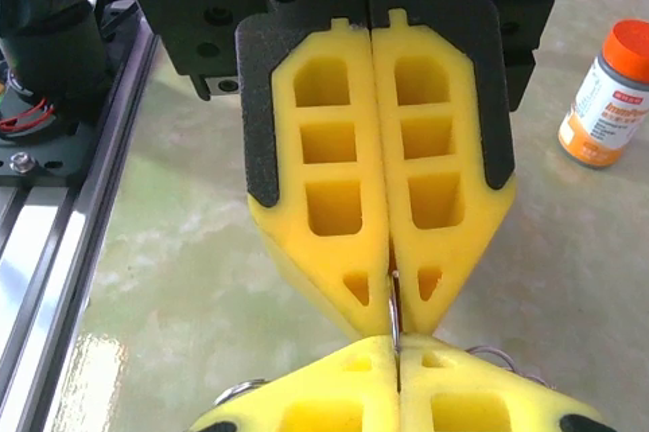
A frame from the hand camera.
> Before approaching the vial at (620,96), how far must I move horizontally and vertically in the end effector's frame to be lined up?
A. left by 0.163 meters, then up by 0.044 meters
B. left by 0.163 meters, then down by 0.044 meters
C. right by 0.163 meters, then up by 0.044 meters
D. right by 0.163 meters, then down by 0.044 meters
D.
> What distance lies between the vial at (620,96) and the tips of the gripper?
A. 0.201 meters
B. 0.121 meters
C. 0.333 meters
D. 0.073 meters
C.
